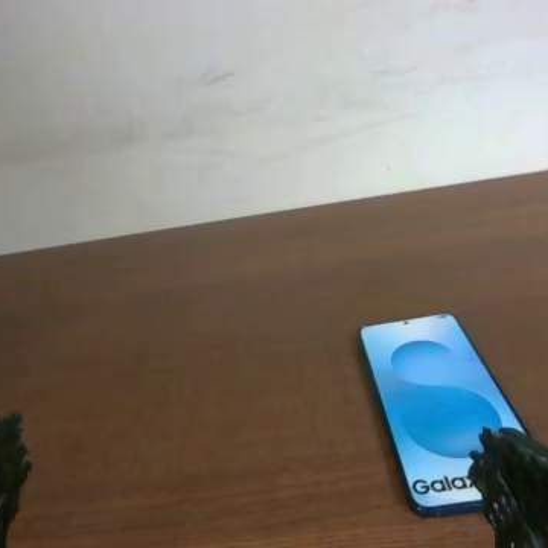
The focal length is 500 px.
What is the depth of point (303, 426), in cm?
31.8
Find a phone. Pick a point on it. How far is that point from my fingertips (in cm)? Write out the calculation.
Where the fingertips would meet: pixel (254, 449), depth ≈ 9.5 cm
Phone: pixel (443, 398), depth ≈ 30.9 cm
Ahead = object depth - fingertip depth = 30.9 - 9.5 = 21.4 cm
Right of the fingertips ≈ 11.7 cm
Down from the fingertips ≈ 4.4 cm
Total distance = √(ahead² + right² + down²) = √(21.4² + 11.7² + 4.4²) = 24.8 cm
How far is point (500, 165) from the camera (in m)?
0.600
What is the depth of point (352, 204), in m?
0.605
